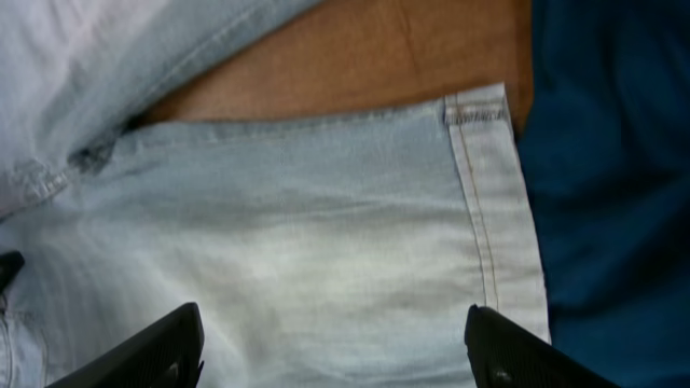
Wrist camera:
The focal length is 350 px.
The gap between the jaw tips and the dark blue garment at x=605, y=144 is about 0.186 meters.
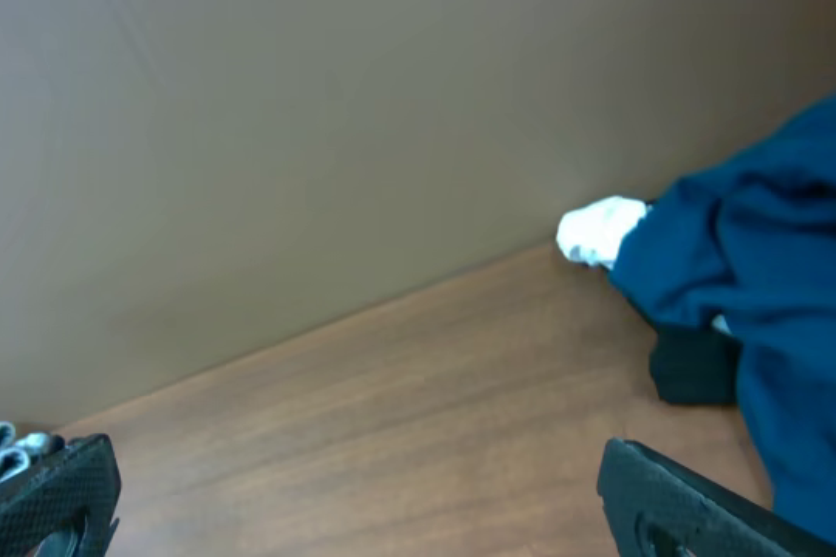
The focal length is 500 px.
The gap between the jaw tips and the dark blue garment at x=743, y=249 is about 0.345 meters.
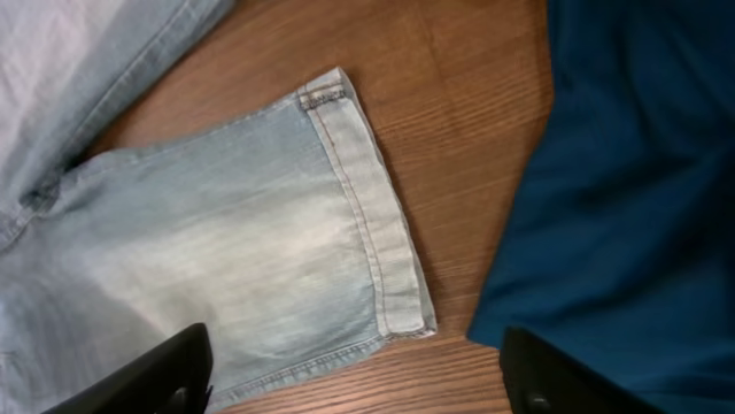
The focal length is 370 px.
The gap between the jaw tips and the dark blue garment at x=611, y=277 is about 0.187 meters.
